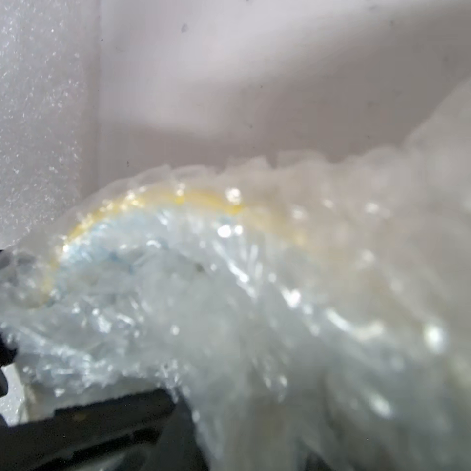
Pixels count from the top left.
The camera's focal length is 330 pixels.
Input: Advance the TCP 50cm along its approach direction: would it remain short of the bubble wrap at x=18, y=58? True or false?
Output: false
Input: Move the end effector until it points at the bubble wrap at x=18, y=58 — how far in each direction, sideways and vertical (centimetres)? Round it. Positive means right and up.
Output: (-19, 6)
